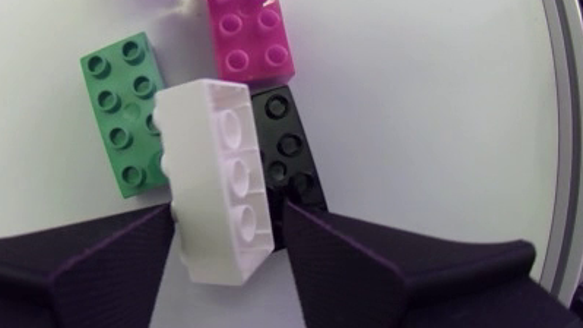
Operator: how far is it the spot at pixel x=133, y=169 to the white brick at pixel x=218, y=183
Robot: 1.4 inches
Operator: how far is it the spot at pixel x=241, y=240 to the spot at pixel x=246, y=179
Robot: 0.9 inches
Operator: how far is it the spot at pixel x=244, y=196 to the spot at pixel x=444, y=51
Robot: 5.5 inches
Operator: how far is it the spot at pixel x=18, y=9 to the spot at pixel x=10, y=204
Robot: 4.2 inches
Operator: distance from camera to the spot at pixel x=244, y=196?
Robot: 4.9 inches
